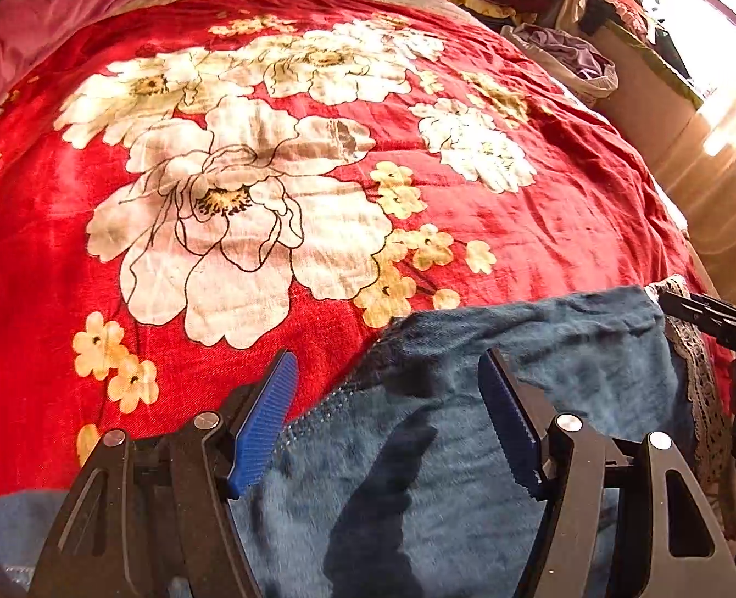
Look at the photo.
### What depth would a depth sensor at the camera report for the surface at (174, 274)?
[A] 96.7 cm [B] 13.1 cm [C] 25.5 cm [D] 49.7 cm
[B]

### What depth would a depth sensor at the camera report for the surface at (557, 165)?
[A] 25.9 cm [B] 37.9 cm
[A]

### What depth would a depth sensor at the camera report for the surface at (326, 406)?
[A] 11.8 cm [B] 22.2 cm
[A]

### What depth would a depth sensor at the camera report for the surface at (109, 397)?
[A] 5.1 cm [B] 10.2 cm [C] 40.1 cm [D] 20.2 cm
[B]

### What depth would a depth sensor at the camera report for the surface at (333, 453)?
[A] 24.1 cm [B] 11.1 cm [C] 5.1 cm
[B]

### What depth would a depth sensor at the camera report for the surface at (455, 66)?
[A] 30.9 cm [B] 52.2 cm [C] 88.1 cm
[A]

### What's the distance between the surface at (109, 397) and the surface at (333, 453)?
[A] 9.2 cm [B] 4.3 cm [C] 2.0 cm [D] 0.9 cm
[A]

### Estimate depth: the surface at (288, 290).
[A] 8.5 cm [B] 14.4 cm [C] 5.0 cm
[B]

